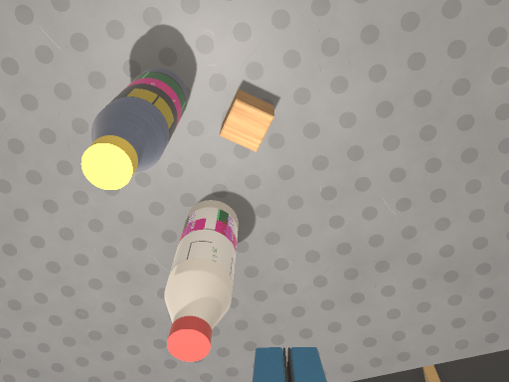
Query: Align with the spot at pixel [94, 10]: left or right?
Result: Left, as far as I can tell.
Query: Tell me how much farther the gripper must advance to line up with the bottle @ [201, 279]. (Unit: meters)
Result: 0.186 meters or so.
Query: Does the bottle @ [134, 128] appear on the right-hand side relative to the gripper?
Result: no
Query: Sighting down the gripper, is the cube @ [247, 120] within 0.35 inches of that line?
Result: no
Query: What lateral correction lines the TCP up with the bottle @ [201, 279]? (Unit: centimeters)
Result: I'd say 4.7 centimeters left.
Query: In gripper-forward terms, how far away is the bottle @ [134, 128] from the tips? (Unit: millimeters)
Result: 180 millimeters ahead.
